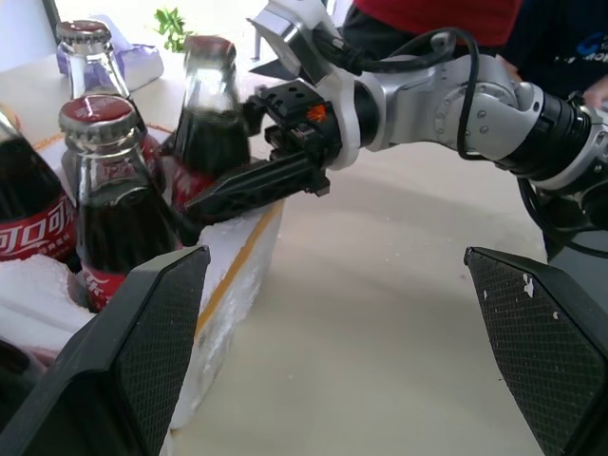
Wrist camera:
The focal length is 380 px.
### Which one is farther, camera-wise: the spot at pixel (244,367) or the spot at pixel (187,94)?
the spot at pixel (244,367)

### Distance of the spot at pixel (184,275) from the lens? [centimetres]
8.5 cm

### Find the depth of the spot at pixel (25,342). [centimetres]
17.0 cm

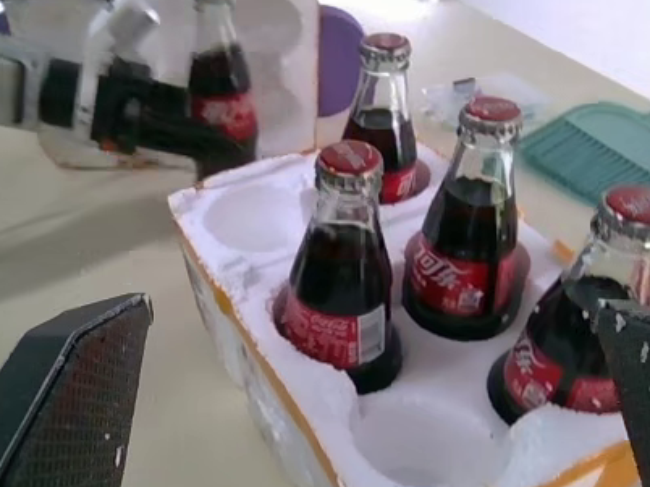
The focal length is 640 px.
### Which one is farther, camera-wise: the spot at pixel (91,133) or the spot at pixel (536,337)?
the spot at pixel (91,133)

### Distance of the spot at pixel (633,172) from the lens? [centimetres]
59.0 cm

### Find the depth of the spot at pixel (612,309). [centimetres]
10.0 cm

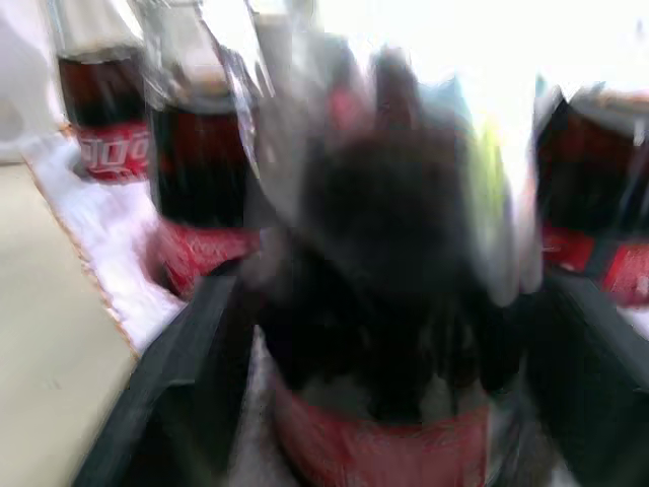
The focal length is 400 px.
### Which one is farther, camera-wise: the spot at pixel (196,296) or the spot at pixel (161,149)?
the spot at pixel (161,149)

### Distance of the spot at pixel (309,424) from the lens? [centimetres]
7.5 cm

### Find the depth of the spot at pixel (257,426). [centimetres]
8.2 cm

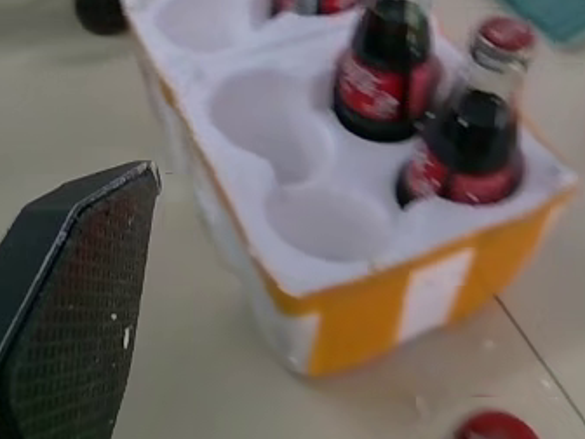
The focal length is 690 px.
### Which one is farther, camera-wise: the spot at pixel (500,187) or the spot at pixel (96,187)?
the spot at pixel (500,187)

### Distance of the spot at pixel (476,182) from the lens? [centimetres]
33.7 cm

### Find the depth of the spot at pixel (26,349). [centimetres]
6.3 cm

